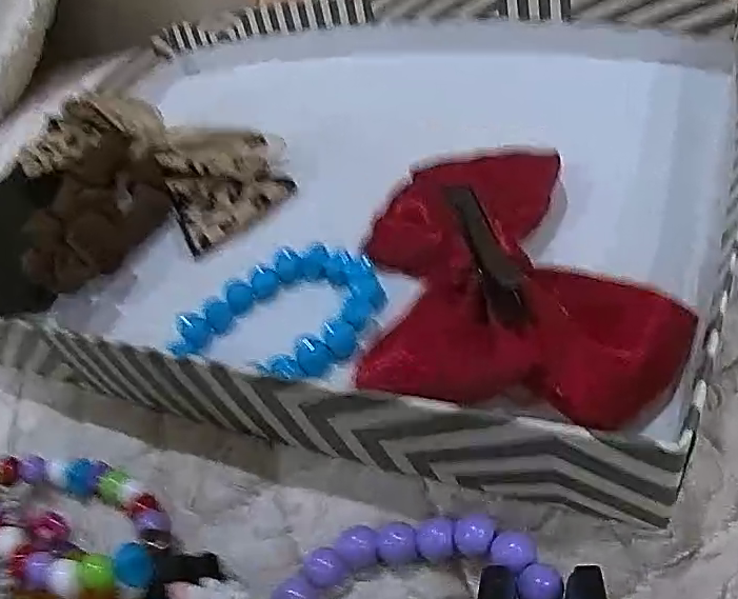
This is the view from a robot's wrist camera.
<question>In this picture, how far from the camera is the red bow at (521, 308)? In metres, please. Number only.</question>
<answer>0.152</answer>
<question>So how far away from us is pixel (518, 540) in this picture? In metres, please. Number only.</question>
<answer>0.126</answer>
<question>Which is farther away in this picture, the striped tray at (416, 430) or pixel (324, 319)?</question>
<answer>pixel (324, 319)</answer>
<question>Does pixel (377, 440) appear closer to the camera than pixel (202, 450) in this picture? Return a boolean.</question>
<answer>true</answer>
